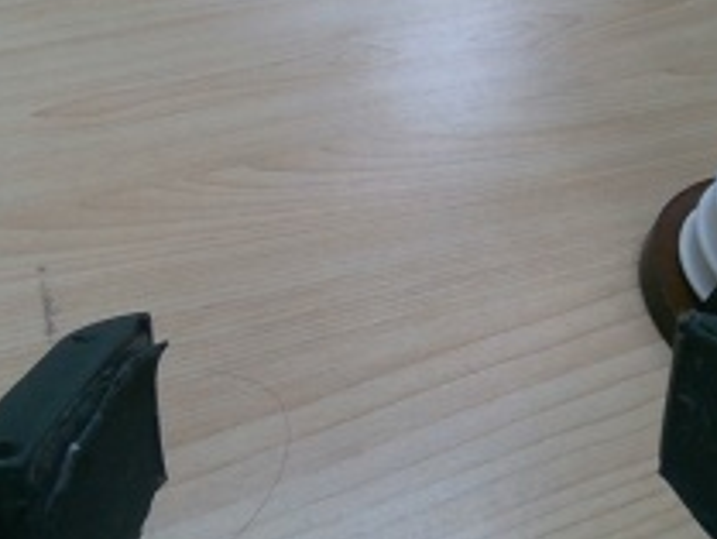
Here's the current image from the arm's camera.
A string stretched from pixel <269, 461> to pixel <18, 149> would measure 16 cm.
A string stretched from pixel <437, 25> to pixel <217, 448> would measure 23 cm.
A string stretched from pixel <389, 159> to pixel <66, 537> would measure 24 cm.
Pixel <437, 25> sits 36 cm from the camera.
The image puts pixel <389, 159> at a depth of 30 cm.
